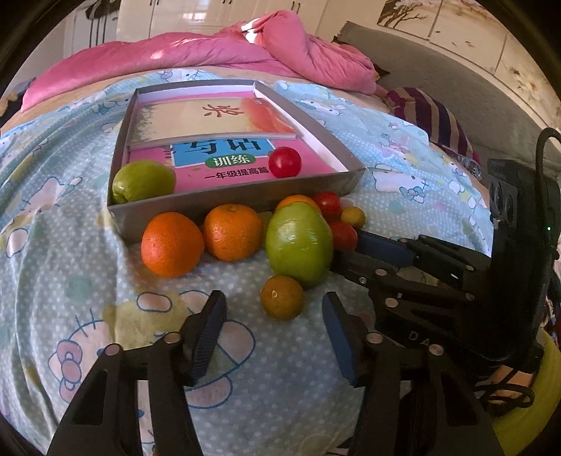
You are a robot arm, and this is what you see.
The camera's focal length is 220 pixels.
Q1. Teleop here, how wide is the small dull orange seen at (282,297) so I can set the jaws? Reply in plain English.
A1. Roughly 1.0 inches.

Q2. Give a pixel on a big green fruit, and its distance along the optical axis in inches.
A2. (298,242), 4.8 inches

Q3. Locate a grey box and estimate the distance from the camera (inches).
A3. (193,203), 5.2 inches

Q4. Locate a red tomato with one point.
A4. (284,161)

